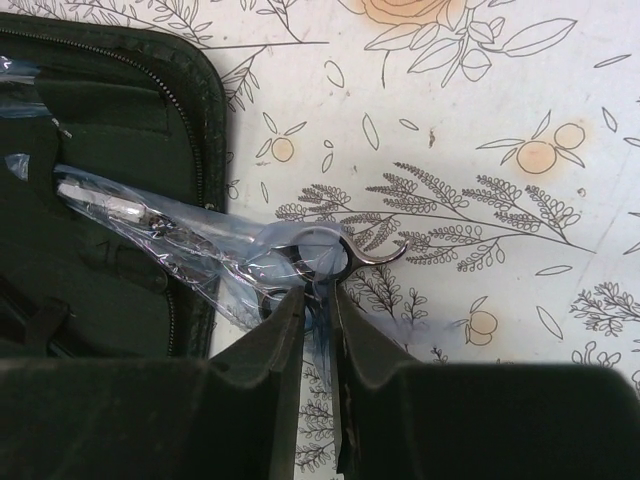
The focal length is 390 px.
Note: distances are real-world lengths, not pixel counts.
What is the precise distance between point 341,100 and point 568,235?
9.0 centimetres

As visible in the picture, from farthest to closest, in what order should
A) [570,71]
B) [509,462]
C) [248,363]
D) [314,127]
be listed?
[314,127]
[570,71]
[248,363]
[509,462]

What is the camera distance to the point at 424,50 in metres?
0.13

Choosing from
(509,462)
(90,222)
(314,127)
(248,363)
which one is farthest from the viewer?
(90,222)

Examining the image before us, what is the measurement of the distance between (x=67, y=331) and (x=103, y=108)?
0.371 feet

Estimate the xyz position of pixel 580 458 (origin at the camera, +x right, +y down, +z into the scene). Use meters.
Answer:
(0.020, 0.016, 0.029)

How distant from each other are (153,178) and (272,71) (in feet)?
0.21

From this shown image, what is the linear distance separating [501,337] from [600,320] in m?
0.03

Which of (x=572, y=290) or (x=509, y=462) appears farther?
(x=572, y=290)

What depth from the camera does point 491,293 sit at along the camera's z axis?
0.457 feet

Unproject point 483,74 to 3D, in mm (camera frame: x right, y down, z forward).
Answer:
(53, -55, 127)

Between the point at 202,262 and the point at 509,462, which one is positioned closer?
the point at 509,462

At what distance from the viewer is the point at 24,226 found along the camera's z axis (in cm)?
19.4

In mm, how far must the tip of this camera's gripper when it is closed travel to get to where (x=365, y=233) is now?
30

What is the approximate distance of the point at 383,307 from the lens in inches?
6.01

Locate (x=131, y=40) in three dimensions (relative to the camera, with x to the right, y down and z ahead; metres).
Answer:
(-0.070, -0.075, 0.143)

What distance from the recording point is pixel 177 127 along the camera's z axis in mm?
149

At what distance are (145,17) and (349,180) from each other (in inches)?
4.27

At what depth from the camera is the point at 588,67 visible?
0.388 feet

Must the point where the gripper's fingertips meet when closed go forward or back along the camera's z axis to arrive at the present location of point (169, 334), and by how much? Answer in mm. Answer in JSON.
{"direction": "forward", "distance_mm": 27}

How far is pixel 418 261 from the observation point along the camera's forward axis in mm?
145

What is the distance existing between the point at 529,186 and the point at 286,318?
3.56 inches

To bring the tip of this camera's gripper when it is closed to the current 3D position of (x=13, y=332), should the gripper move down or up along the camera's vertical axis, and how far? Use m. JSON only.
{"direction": "down", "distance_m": 0.026}

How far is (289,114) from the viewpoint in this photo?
0.15 metres

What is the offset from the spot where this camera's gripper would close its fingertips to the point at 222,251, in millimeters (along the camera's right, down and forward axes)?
(-39, -16, 12)

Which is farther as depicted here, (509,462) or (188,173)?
(188,173)

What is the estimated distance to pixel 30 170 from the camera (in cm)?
17.5
